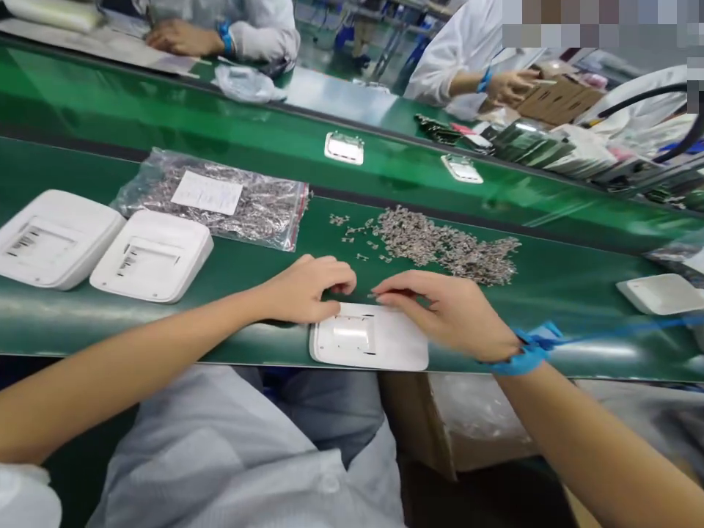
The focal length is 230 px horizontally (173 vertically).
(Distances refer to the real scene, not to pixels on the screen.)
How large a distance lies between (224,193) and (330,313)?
10.18 inches

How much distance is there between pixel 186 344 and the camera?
18.0 centimetres

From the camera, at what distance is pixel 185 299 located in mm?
236

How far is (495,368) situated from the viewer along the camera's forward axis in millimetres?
227

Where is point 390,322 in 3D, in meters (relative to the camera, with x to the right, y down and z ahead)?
(0.043, 0.093, 0.298)

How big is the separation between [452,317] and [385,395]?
45.1cm

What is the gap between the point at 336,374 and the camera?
1.656 feet

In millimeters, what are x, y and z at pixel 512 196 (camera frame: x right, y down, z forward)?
(606, -352, 1096)

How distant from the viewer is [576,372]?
0.474 m

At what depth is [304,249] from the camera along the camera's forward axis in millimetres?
387

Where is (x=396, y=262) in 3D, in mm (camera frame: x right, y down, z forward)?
(68, -3, 411)

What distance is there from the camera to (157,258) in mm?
215

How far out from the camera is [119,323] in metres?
0.191

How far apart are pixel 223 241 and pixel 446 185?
1332 millimetres

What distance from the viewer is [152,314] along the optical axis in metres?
0.211
